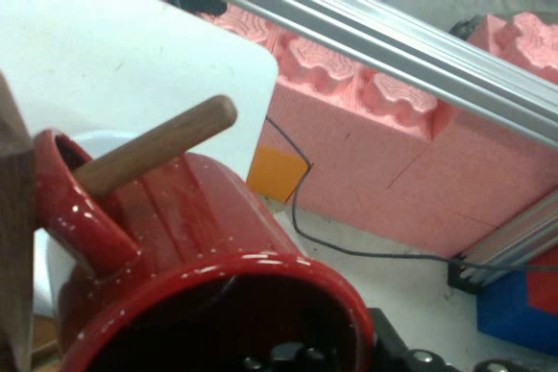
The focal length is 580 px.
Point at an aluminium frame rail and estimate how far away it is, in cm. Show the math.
Location: (404, 42)
Endpoints: (391, 75), (416, 19)
Size in pixels = sqrt((416 - 391)^2 + (75 - 19)^2) = 61 px
Actual size: about 8.1 cm
Distance from the camera = focal length * actual size / size in pixels = 580 * 8.1 / 61 = 77.0 cm
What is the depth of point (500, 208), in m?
1.106
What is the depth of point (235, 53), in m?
0.593
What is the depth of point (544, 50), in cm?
88.2
